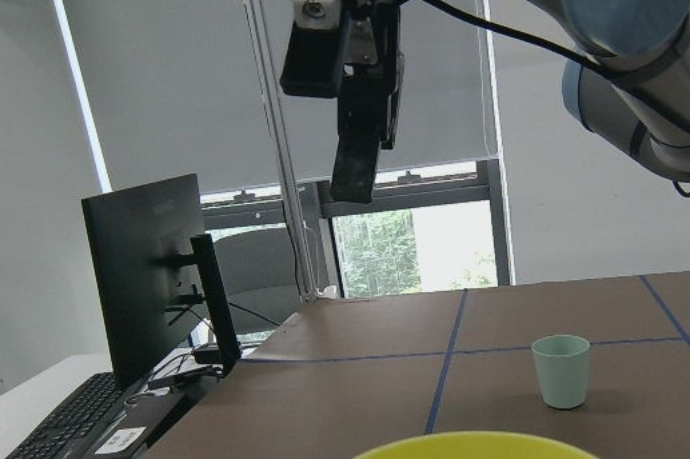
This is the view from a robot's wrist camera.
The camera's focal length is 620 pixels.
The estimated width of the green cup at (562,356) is 0.067 meters.
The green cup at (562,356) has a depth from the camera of 0.821 meters.
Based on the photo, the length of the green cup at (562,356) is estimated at 0.104 meters.
